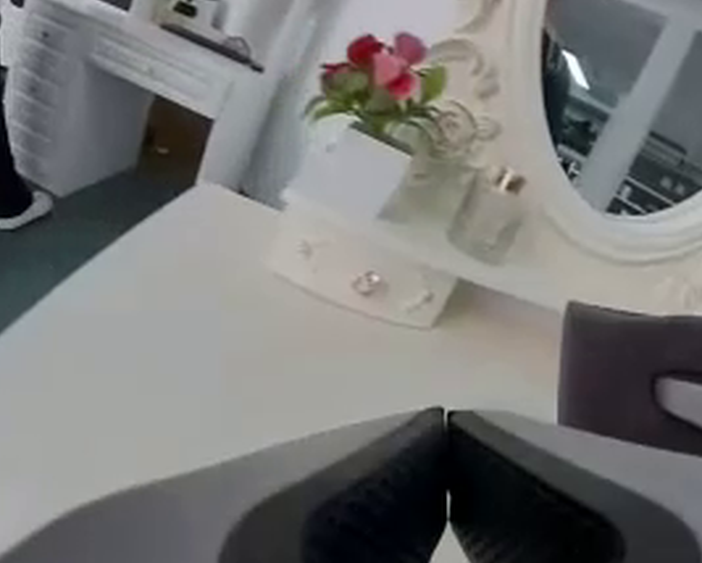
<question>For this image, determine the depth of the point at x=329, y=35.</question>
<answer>156.3 cm</answer>
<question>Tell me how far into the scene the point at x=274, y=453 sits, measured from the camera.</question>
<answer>9.1 cm</answer>
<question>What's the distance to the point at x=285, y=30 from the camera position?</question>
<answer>151.6 cm</answer>
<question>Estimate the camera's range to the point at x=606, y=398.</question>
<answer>23.8 cm</answer>
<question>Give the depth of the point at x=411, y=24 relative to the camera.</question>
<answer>133.4 cm</answer>
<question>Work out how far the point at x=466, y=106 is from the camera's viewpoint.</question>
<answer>39.7 cm</answer>
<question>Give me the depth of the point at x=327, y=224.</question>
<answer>35.6 cm</answer>
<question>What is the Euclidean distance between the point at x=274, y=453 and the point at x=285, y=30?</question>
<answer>182.5 cm</answer>
